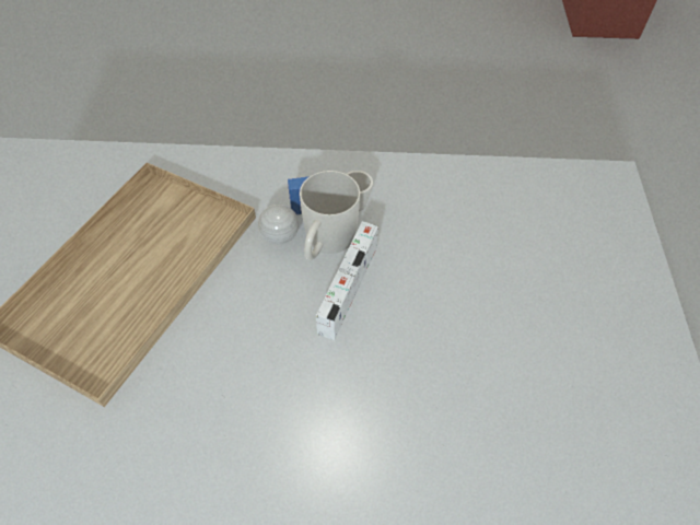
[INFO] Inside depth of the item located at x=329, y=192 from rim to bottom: 8.6 cm
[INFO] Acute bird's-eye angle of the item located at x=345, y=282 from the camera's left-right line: 69 deg
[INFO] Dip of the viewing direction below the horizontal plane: 55 deg
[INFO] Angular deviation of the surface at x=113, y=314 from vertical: 90 deg
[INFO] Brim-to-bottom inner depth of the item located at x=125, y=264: 2.1 cm
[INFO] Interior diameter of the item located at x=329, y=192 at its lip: 7.6 cm
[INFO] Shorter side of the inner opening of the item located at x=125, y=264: 19.2 cm
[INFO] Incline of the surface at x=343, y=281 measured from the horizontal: 1 deg
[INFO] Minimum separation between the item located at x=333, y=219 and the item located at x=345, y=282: 0.7 cm
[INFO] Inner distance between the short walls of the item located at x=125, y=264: 32.8 cm
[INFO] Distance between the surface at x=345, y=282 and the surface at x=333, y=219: 8.6 cm
